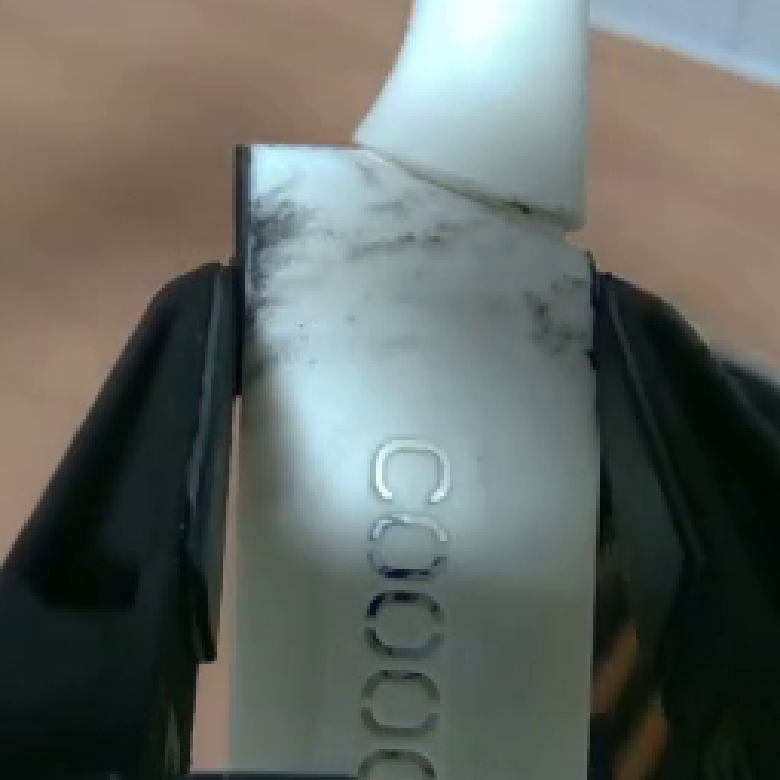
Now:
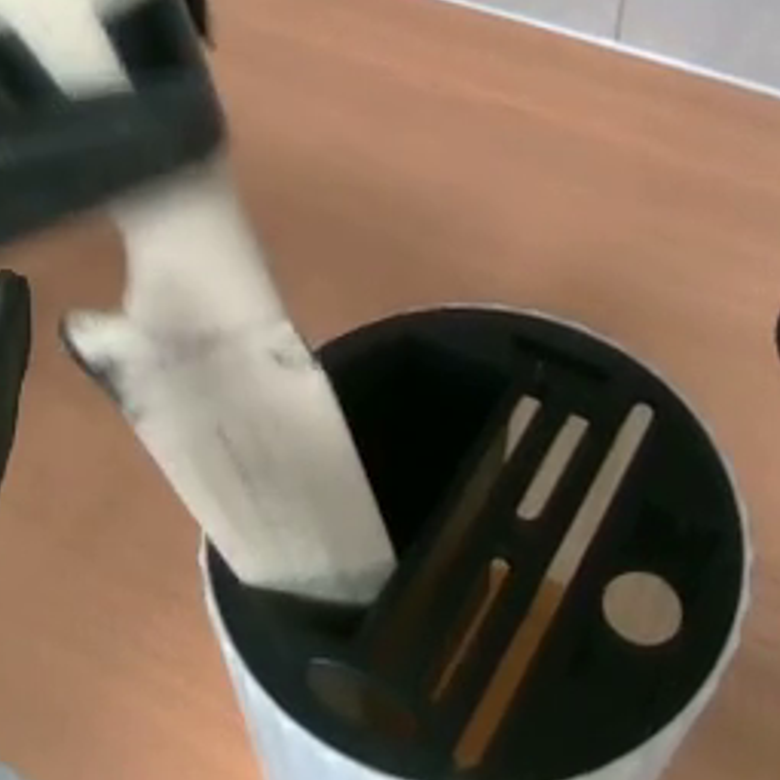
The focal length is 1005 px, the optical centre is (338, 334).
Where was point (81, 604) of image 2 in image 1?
hidden
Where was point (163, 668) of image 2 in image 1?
hidden
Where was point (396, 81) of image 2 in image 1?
hidden
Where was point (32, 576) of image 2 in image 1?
hidden
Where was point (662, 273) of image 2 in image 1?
[773, 298]
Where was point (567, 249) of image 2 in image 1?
[676, 269]
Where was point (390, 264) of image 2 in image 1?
hidden
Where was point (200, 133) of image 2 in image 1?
moved
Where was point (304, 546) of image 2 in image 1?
moved
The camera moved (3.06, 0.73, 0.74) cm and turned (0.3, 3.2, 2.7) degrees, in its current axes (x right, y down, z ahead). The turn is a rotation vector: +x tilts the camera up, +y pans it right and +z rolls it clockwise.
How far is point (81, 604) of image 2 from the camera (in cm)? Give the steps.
Same point in image 1: hidden, so can't triangulate
Depth by eye ≈ 48.4 cm
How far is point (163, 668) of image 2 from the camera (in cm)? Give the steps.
Same point in image 1: hidden, so can't triangulate
Depth by eye ≈ 46.0 cm
